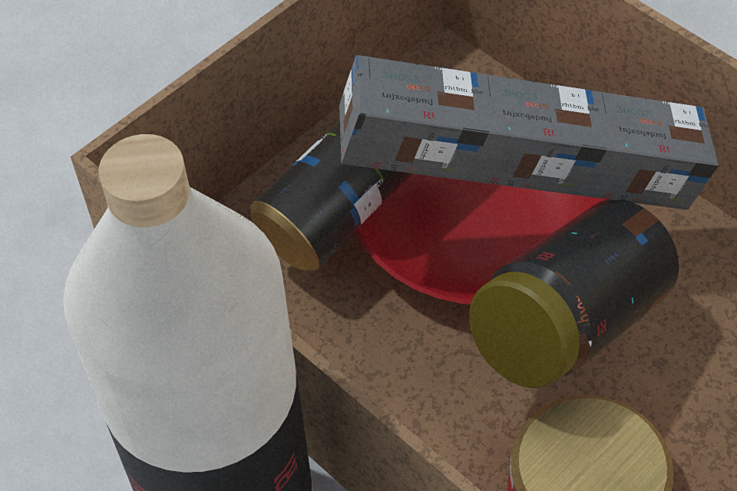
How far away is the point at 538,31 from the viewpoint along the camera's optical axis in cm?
85.8

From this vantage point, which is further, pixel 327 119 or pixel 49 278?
pixel 327 119

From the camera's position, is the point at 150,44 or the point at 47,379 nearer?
the point at 47,379

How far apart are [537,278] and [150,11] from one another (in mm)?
411

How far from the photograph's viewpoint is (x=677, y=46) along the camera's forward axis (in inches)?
30.36

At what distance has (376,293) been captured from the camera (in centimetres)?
80.7

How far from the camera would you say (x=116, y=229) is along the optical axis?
488mm

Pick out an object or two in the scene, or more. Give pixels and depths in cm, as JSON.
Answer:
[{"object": "bottle", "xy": [186, 333], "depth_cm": 50.4}, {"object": "jar", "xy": [573, 293], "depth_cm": 66.9}]

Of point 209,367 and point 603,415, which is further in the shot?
point 603,415

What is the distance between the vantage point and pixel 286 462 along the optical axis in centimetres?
61.7

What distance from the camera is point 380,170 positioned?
766mm

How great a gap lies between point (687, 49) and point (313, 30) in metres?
0.222

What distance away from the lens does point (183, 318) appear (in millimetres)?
501

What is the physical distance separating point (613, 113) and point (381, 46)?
21.6 cm

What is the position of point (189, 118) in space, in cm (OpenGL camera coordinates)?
(-10.3, 7.3, -77.5)

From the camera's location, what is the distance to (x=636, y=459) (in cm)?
70.2

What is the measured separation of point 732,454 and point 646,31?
24.7 centimetres

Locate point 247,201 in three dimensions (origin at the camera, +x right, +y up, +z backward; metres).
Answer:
(-0.077, 0.028, -0.850)
